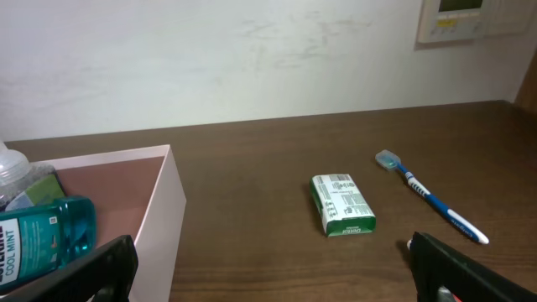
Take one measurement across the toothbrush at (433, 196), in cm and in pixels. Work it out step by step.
True size ≈ 18.7 cm
Edge pixels: (379, 152), (489, 243)
Size in pixels = √((489 - 379)² + (243 - 152)²) = 143 px
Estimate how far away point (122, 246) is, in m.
0.087
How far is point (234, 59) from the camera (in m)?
0.566
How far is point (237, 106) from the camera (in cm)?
61.6
